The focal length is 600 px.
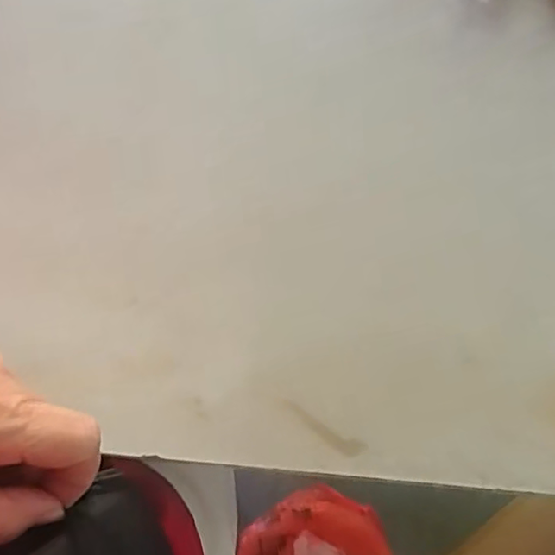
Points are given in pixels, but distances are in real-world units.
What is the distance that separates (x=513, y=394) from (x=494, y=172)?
0.459ft

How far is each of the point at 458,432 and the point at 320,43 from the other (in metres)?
0.26

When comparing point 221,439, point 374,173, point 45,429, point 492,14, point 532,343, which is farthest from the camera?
point 492,14

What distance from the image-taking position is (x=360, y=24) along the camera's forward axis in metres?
0.42

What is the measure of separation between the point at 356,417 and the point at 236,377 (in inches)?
2.77

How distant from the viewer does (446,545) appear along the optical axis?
3.249ft

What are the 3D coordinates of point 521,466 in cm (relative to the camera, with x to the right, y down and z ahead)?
(13.4, 10.5, 33.0)

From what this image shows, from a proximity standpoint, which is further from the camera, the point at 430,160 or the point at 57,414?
the point at 430,160

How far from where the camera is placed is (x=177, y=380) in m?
0.33

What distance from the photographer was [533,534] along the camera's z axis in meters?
0.84

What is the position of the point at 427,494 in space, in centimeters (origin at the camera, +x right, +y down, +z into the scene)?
(25.6, 36.9, 100.4)

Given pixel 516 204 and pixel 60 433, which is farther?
pixel 516 204

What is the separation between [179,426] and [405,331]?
0.14 m

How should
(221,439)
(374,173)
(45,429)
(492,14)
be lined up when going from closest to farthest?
(45,429)
(221,439)
(374,173)
(492,14)

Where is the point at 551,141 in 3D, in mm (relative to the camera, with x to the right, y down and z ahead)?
(172, -84, 401)

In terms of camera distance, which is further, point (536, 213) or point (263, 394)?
point (536, 213)

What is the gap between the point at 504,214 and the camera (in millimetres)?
383

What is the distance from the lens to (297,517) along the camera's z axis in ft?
2.60

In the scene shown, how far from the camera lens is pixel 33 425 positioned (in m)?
0.23

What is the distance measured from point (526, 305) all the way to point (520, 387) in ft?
0.16

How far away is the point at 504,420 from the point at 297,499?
1.762 feet

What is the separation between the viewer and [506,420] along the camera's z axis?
1.110 ft

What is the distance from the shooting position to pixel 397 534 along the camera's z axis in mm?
1009
